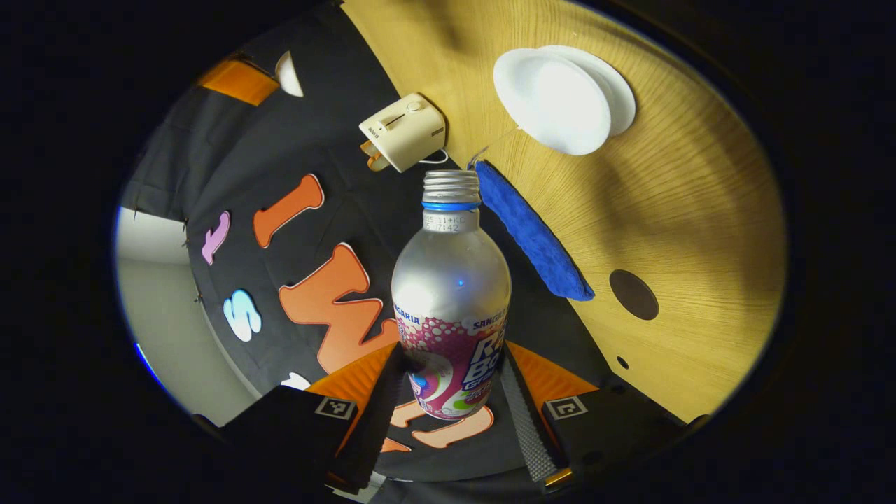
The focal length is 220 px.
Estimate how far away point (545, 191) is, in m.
0.281
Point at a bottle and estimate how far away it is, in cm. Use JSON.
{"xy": [452, 274], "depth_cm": 8.8}
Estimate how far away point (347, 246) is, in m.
0.566
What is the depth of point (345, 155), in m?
0.559
